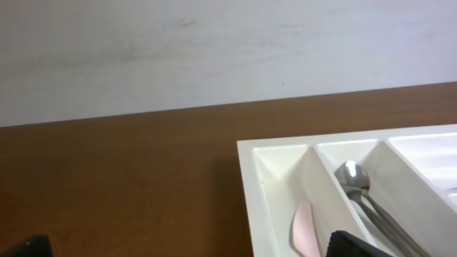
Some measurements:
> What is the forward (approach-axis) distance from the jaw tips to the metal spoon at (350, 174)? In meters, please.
0.230 meters
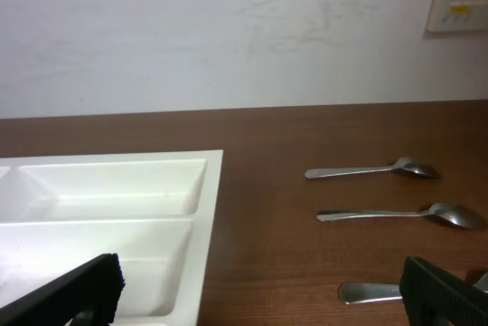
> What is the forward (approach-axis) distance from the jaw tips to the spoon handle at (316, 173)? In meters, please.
0.299 meters
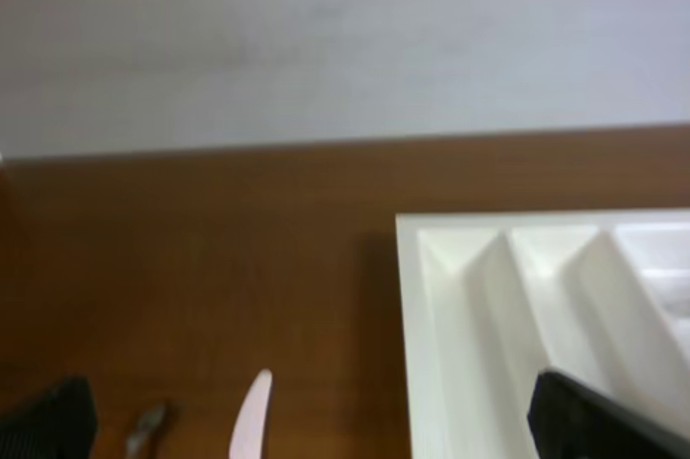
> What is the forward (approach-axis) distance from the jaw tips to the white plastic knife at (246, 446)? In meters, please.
0.147 meters
